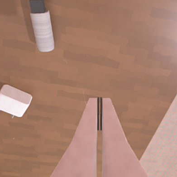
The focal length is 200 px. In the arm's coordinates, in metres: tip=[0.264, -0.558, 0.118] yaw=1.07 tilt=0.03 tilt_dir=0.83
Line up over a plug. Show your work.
Plug: pixel (41, 24)
Where the gripper would land: (97, 47)
Gap right in the picture ≈ -0.056 m
Gap up in the picture ≈ 0.033 m
Picture right, in the arm's axes = (cos(yaw), sin(yaw)) = (cos(1.07), sin(1.07)) = (0.480, 0.877)
Picture up, in the arm's axes = (-sin(yaw), cos(yaw)) = (-0.877, 0.480)
Move = gap right * picture right + gap up * picture up = -0.056 * (0.480, 0.877) + 0.033 * (-0.877, 0.480) = (-0.056, -0.033) m
Target = tip + move = (0.264, -0.558) + (-0.056, -0.033) = (0.208, -0.591) m
Length of the move = sqrt((-0.056)^2 + (-0.033)^2) = 0.065 m
Lined up to begin with (within 0.02 m)? 0.065 >= 0.02, so no
